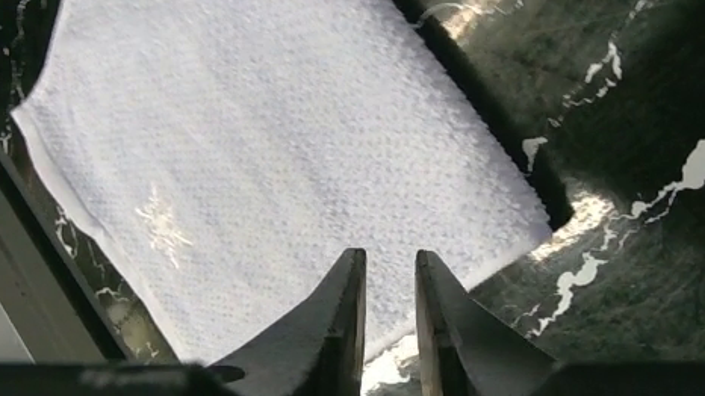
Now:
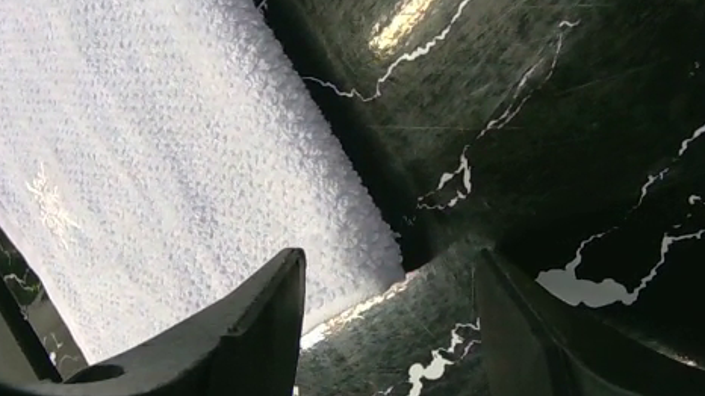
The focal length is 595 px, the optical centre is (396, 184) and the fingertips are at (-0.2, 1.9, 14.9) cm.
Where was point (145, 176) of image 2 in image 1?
[272, 180]
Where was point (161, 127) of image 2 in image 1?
[291, 131]
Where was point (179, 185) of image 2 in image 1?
[309, 182]
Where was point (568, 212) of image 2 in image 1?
out of view
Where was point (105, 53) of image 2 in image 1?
[234, 69]
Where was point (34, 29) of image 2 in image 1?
[158, 59]
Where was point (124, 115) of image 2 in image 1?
[252, 124]
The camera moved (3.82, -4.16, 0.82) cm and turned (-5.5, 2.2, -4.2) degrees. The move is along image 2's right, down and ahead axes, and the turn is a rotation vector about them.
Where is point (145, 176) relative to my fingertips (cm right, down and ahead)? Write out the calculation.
In image 1: (272, 180)
Lens distortion: small
Without the rotation = (272, 180) rotated by (5.5, -2.2, 4.2) degrees = (250, 112)
Shift in x = 250 - 145 = 105 px
Pixels from centre = 250 - 396 = -146 px
Depth = (focal length * move right - pixels from centre * move ahead) / shift = (595 * 3.82 - (-146) * 0.82) / 105 = (2272.9 - (-119.72)) / 105 = 2392.62 / 105 = 22.8 cm
Right of the camera = (x - centre x) * depth / focal length = (145 - 396) * 22.8 / 595 = -9.6 cm
Down from the camera = (y - centre y) * depth / focal length = (176 - 184) * 22.8 / 595 = -0.3 cm
From the fingertips = (right, down, depth) - fingertips = (-9.6, -0.3, 22.8) - (-0.2, 1.9, 14.9) = (-9.4, -2.2, 7.9) cm
If I closed now, would that point be between the fingertips? no
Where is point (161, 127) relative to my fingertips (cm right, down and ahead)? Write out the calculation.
In image 1: (291, 131)
Lens distortion: small
Without the rotation = (291, 131) rotated by (5.5, -2.2, 4.2) degrees = (272, 64)
Shift in x = 272 - 161 = 111 px
Pixels from centre = 272 - 396 = -124 px
Depth = (focal length * move right - pixels from centre * move ahead) / shift = (595 * 3.82 - (-124) * 0.82) / 111 = (2272.9 - (-101.68)) / 111 = 2374.58 / 111 = 21.4 cm
Right of the camera = (x - centre x) * depth / focal length = (161 - 396) * 21.4 / 595 = -8.5 cm
Down from the camera = (y - centre y) * depth / focal length = (127 - 184) * 21.4 / 595 = -2.1 cm
From the fingertips = (right, down, depth) - fingertips = (-8.5, -2.1, 21.4) - (-0.2, 1.9, 14.9) = (-8.3, -4.0, 6.5) cm
If I closed now, would that point be between the fingertips? no
